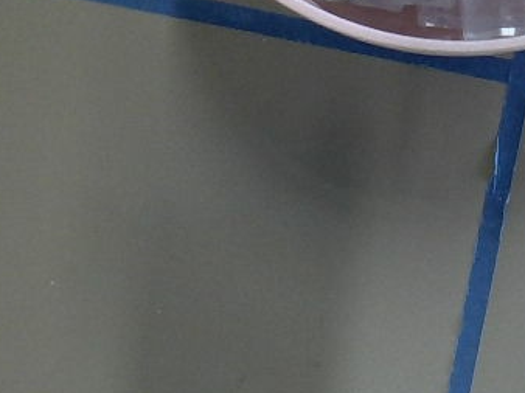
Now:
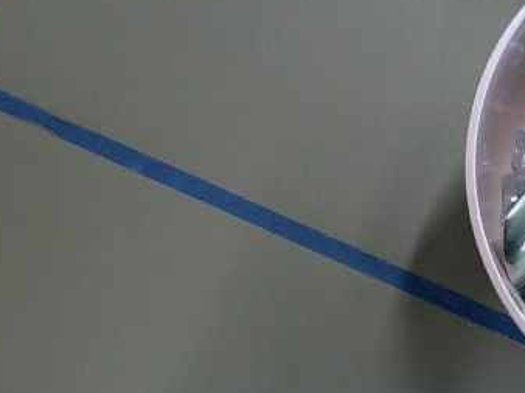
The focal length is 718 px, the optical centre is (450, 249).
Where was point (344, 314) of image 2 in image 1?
[117, 60]
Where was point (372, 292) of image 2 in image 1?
[142, 28]
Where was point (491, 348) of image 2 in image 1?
[293, 60]
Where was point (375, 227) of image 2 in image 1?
out of view
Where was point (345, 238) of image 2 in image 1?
out of view
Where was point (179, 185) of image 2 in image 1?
out of view
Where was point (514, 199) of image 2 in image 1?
out of view
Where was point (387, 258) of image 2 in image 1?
out of view
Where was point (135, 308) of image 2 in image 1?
out of view
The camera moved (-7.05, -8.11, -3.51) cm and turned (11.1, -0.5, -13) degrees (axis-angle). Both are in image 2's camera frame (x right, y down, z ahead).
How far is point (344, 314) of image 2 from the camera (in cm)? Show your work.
In image 1: (117, 60)
Lens distortion: small
Corrected for the turn = (117, 60) rotated by (-11.1, 0.5, 13) degrees = (171, 137)
Shift in y = 137 - 314 = -177 px
Pixels from centre = 137 - 249 = -112 px
Depth = (focal length * move down - pixels from centre * move ahead) / shift = (718 * (-8.11) - (-112) * (-3.51)) / (-177) = (-5822.98 - 393.12) / (-177) = -6216.1 / (-177) = 35.1 cm
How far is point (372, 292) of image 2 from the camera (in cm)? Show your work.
In image 1: (142, 28)
Lens distortion: small
Corrected for the turn = (142, 28) rotated by (-11.1, 0.5, 13) degrees = (203, 114)
Shift in y = 114 - 292 = -178 px
Pixels from centre = 114 - 249 = -135 px
Depth = (focal length * move down - pixels from centre * move ahead) / shift = (718 * (-8.11) - (-135) * (-3.51)) / (-178) = (-5822.98 - 473.85) / (-178) = -6296.83 / (-178) = 35.4 cm
